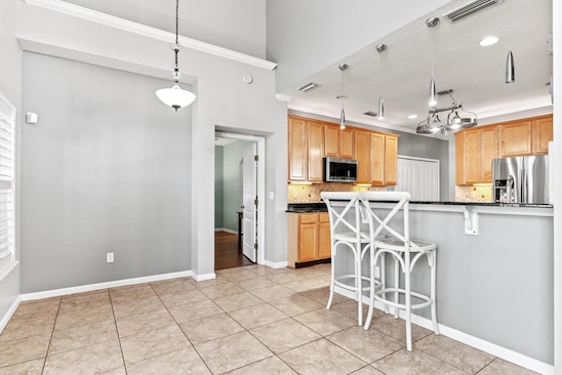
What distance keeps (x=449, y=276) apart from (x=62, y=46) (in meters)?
4.43

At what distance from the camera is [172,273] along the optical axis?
4.20 metres

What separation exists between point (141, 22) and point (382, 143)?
483cm

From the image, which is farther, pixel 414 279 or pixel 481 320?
pixel 414 279

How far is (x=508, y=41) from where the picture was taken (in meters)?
3.10

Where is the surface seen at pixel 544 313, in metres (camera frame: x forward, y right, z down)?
(1.94, 1.70, 0.81)

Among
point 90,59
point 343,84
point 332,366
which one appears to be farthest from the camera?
point 343,84

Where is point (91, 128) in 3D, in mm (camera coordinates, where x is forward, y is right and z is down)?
(3677, -2262, -703)

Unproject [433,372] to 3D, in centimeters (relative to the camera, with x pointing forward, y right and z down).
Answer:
(195, 99, 120)

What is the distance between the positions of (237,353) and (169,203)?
2533 millimetres

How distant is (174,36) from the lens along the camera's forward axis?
13.0ft

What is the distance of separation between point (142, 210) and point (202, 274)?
115cm

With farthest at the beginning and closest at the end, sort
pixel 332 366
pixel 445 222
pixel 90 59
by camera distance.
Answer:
pixel 90 59, pixel 445 222, pixel 332 366

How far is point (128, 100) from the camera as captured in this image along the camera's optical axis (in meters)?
3.93

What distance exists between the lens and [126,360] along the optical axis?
6.97 ft

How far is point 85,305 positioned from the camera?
316cm

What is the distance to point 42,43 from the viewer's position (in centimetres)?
323

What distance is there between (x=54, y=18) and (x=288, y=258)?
13.7ft

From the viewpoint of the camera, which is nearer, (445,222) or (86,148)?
(445,222)

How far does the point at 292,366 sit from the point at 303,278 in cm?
218

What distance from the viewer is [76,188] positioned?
3575mm

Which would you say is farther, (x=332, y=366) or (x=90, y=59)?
(x=90, y=59)

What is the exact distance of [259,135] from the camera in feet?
16.2
